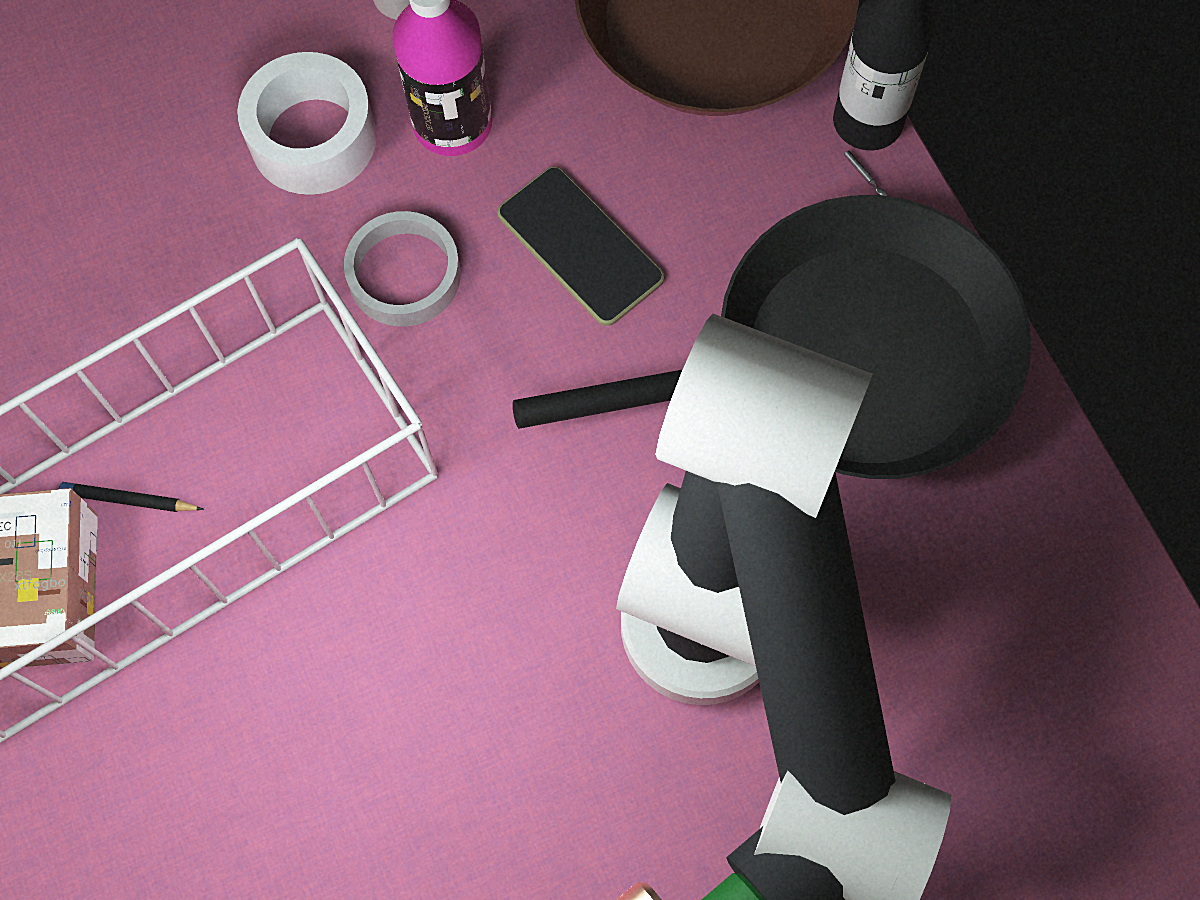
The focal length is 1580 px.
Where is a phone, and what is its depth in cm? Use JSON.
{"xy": [581, 246], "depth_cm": 129.2}
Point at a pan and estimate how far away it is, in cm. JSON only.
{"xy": [877, 318], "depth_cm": 127.2}
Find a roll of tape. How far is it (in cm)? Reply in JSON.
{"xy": [396, 227], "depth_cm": 129.5}
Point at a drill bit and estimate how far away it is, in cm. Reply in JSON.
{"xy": [863, 172], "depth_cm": 131.5}
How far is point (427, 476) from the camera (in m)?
1.228
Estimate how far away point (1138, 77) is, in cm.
224.3
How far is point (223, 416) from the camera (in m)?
1.254
